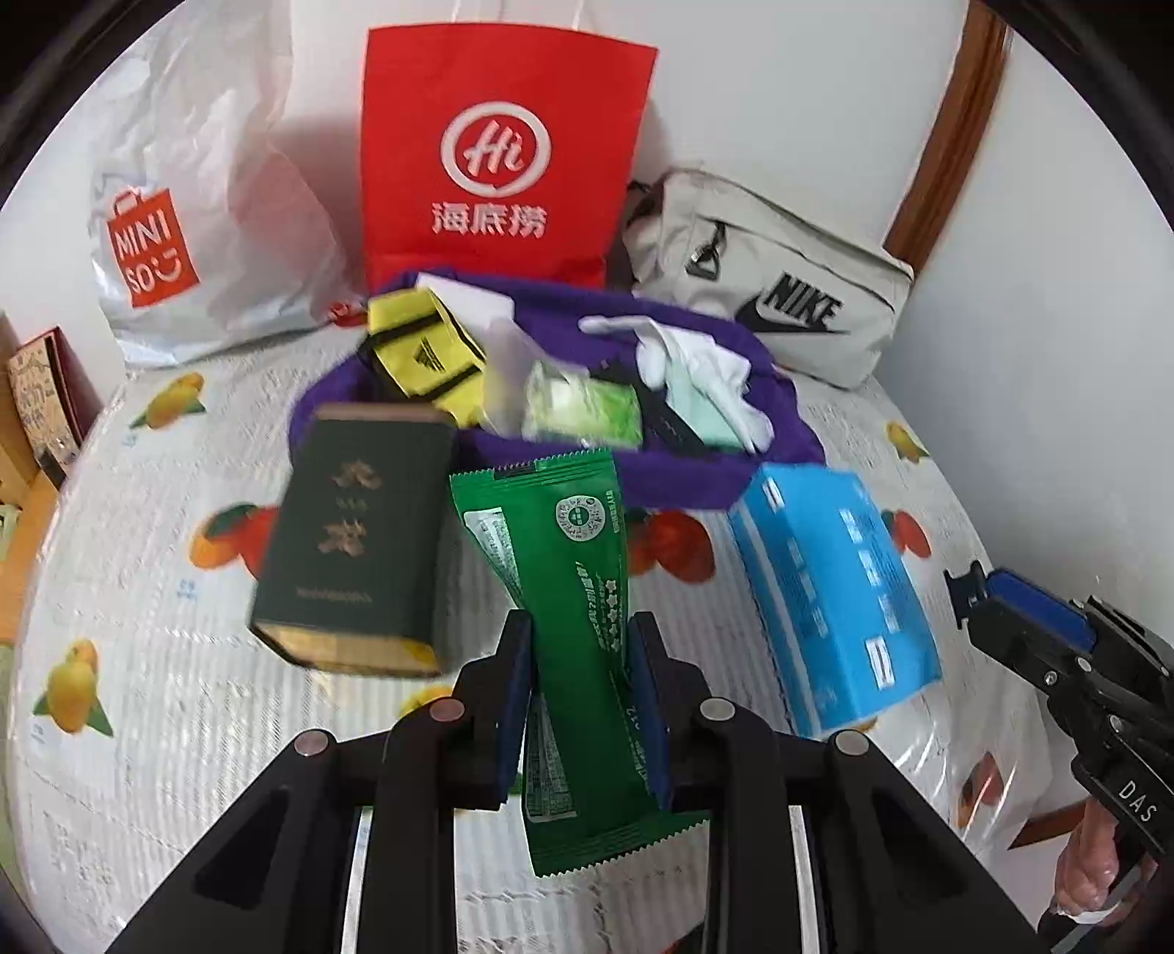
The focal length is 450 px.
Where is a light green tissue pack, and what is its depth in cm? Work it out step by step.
Position in the image: (588, 408)
Edges: (526, 399), (641, 415)
Span in pixels = sqrt((641 - 526)**2 + (415 - 399)**2) = 116 px
Real span ~ 7.7 cm
Depth = focal length * real span / span in pixels = 450 * 7.7 / 116 = 29.9 cm
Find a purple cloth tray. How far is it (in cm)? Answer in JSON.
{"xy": [661, 478], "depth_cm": 26.8}
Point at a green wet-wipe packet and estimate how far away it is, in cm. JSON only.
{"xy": [566, 573], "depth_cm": 12.8}
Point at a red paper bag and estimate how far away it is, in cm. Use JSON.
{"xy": [500, 155], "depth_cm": 27.1}
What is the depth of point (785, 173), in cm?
41.3
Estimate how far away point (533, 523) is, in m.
0.134
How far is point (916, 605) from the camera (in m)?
0.207
